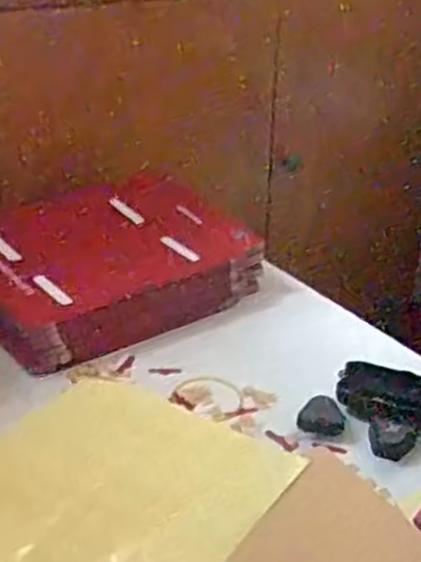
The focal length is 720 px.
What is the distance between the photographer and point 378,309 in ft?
5.61

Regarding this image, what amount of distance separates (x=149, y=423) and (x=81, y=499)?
9.2 cm

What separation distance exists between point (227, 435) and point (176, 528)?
105 millimetres

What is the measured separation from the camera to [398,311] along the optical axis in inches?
65.83

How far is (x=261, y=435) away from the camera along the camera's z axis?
1.906 feet

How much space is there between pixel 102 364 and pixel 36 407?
73mm

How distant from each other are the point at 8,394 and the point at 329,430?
268 millimetres

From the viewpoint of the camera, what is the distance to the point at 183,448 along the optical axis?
22.19 inches

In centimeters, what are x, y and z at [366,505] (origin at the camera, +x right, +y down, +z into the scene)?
(11.5, 16.7, 51.2)

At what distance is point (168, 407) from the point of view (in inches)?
24.13

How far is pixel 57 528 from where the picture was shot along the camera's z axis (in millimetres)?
500

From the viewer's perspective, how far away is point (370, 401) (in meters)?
0.60

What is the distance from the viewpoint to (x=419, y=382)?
2.026 feet

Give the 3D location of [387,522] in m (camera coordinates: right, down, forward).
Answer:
(0.127, 0.175, 0.495)

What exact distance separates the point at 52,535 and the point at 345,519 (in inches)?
8.09

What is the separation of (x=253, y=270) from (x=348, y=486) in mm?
311

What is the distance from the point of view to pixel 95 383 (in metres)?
0.64

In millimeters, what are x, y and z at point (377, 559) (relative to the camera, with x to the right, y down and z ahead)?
(112, 189, 462)
